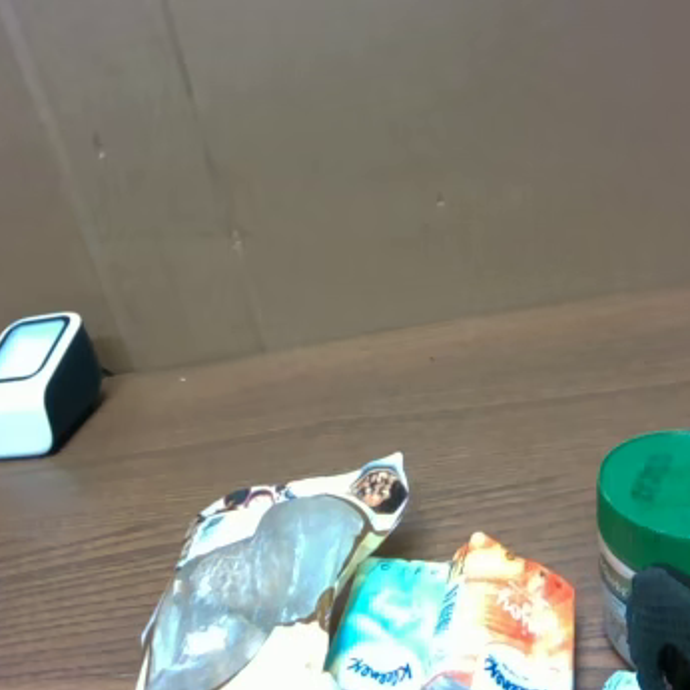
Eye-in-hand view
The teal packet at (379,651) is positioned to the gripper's right.
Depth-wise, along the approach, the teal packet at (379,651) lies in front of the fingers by 127 millimetres.
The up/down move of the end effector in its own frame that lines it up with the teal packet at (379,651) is 158 millimetres down.
